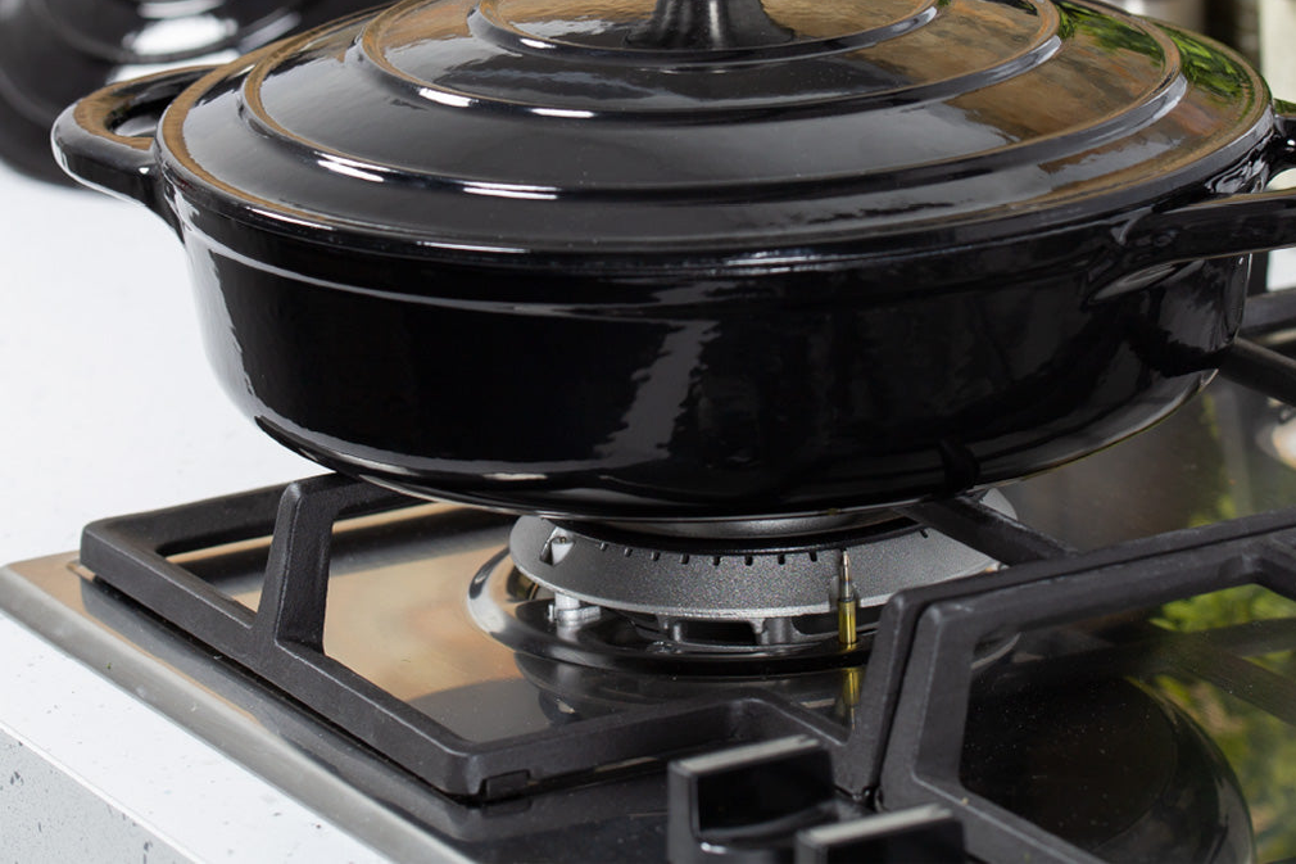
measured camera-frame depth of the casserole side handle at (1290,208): 85.4 cm
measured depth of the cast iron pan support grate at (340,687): 89.7 cm
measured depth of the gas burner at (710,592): 93.2 cm
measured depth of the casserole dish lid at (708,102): 86.0 cm
